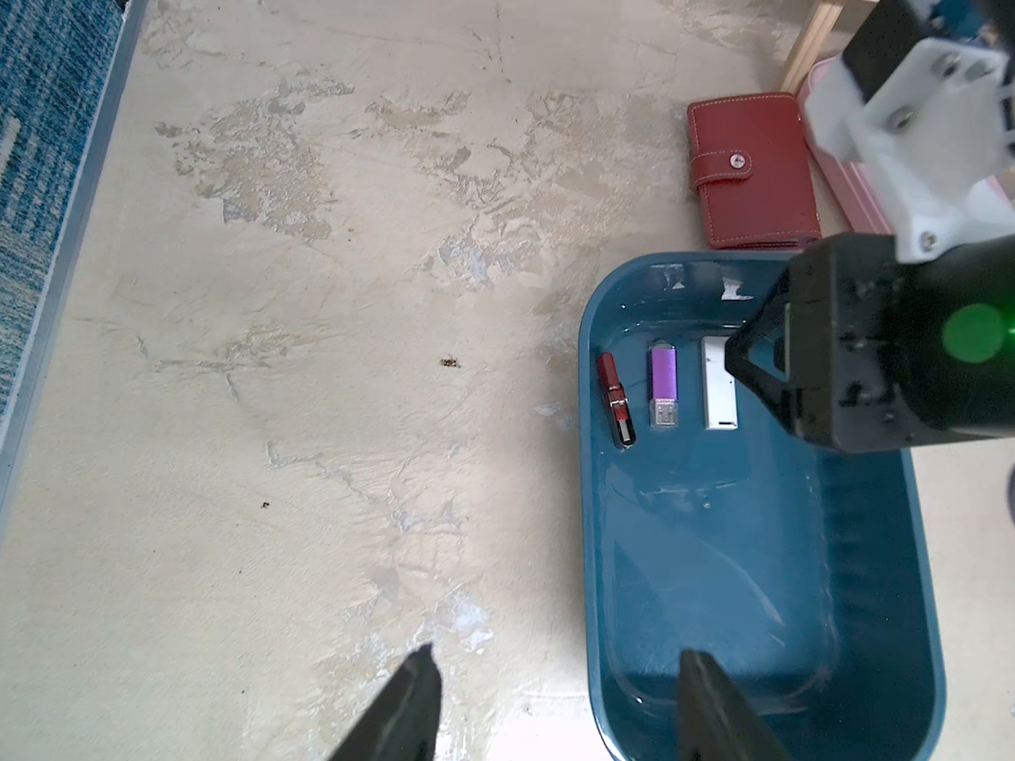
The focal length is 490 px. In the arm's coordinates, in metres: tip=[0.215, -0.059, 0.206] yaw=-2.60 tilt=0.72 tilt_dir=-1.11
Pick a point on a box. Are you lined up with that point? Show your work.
Box: pixel (756, 544)
Spot straight below the gripper: (544, 584)
Error right in the picture ≈ 0.127 m
Error up in the picture ≈ 0.021 m
Picture right, in the arm's axes = (cos(yaw), sin(yaw)) = (cos(-2.60), sin(-2.60)) = (-0.857, -0.516)
Picture up, in the arm's axes = (-sin(yaw), cos(yaw)) = (0.516, -0.857)
Move = error right × picture right + error up × picture up = 0.127 × (-0.857, -0.516) + 0.021 × (0.516, -0.857) = (-0.098, -0.084) m
Goal = tip + move = (0.215, -0.059) + (-0.098, -0.084) = (0.117, -0.143) m
Distance to move = √((-0.098)² + (-0.084)²) = 0.129 m
Lined up (within 0.02 m)? 0.129 ≥ 0.02, so no
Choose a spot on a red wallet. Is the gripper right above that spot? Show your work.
Red wallet: pixel (752, 169)
Spot straight below the gripper: (544, 584)
Error right in the picture ≈ 0.137 m
Error up in the picture ≈ 0.249 m
Picture right, in the arm's axes = (cos(yaw), sin(yaw)) = (cos(-2.60), sin(-2.60)) = (-0.857, -0.516)
Picture up, in the arm's axes = (-sin(yaw), cos(yaw)) = (0.516, -0.857)
Move = error right × picture right + error up × picture up = 0.137 × (-0.857, -0.516) + 0.249 × (0.516, -0.857) = (0.011, -0.284) m
Goal = tip + move = (0.215, -0.059) + (0.011, -0.284) = (0.226, -0.343) m
Distance to move = √(0.011² + (-0.284)²) = 0.284 m
Lined up (within 0.02 m)? 0.284 ≥ 0.02, so no
